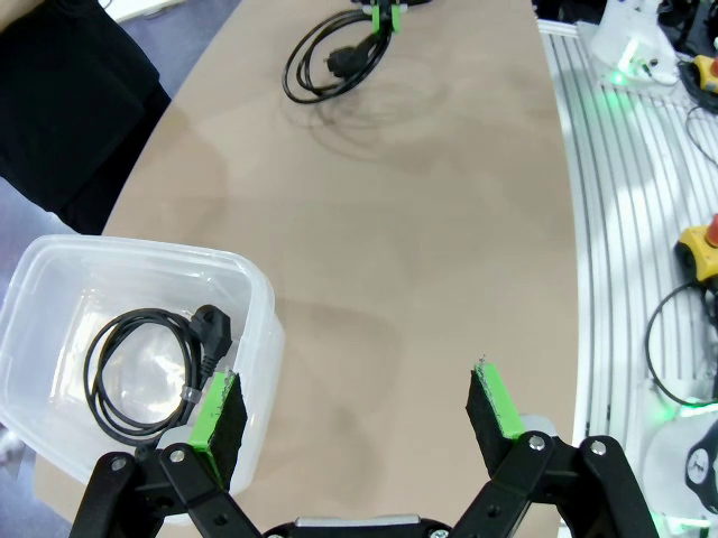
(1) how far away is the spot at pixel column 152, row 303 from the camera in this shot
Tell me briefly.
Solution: I'd estimate 41.9 cm.
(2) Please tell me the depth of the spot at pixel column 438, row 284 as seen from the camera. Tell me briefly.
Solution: Around 39.1 cm.
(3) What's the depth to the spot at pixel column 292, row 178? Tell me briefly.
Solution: Roughly 47.4 cm.
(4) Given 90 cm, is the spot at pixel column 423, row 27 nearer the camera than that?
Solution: Yes
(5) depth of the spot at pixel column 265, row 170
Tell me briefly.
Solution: Roughly 48.6 cm from the viewpoint.
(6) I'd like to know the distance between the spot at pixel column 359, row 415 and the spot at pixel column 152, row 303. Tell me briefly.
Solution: It's about 26.1 cm.
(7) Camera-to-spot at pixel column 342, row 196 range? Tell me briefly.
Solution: I'd estimate 45.1 cm.
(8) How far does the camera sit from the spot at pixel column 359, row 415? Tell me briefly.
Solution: Around 35.0 cm.
